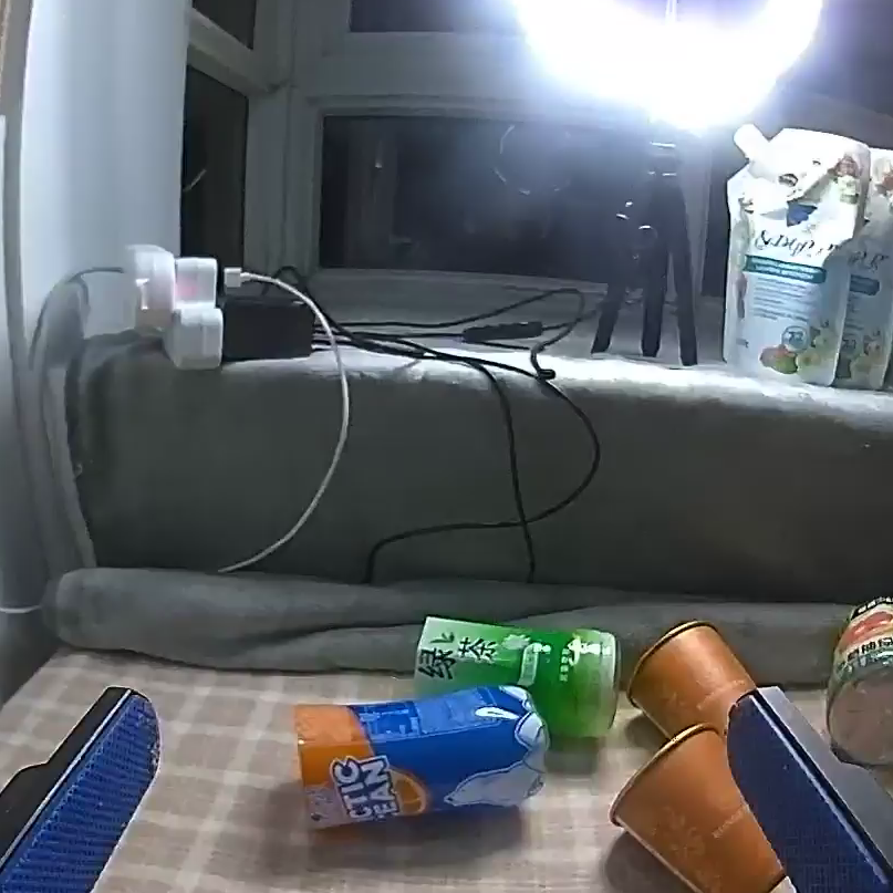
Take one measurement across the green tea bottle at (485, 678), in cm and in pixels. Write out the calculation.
Physical span: about 11.5 cm
Endpoints: (414, 673), (617, 688)
Apparent span = sqrt((617 - 414)^2 + (688 - 673)^2) = 204 px
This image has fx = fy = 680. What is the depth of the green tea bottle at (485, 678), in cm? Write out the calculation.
Depth = focal length * physical span / apparent span = 680 * 11.5 / 204 = 38.3 cm
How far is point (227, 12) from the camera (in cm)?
84.0
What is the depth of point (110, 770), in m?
0.089
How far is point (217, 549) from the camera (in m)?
0.473
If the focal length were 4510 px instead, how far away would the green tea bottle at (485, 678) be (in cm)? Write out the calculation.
Depth = focal length * physical span / apparent span = 4510 * 11.5 / 204 = 254.2 cm
